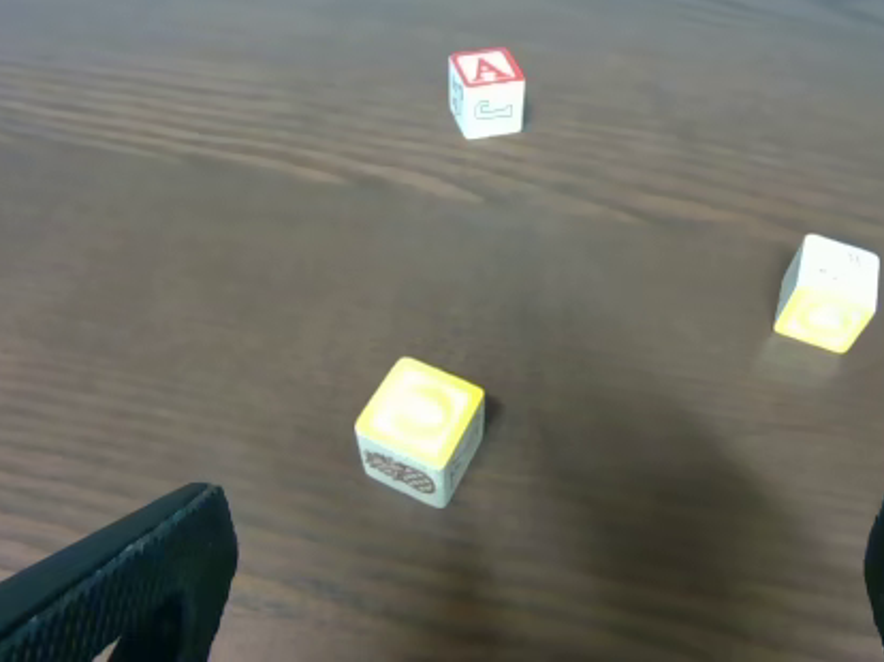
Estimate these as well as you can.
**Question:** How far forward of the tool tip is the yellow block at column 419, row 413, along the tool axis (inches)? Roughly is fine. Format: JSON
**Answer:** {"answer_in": 4}

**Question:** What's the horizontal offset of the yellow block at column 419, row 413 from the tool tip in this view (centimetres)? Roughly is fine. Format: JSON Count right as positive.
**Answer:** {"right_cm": -4}

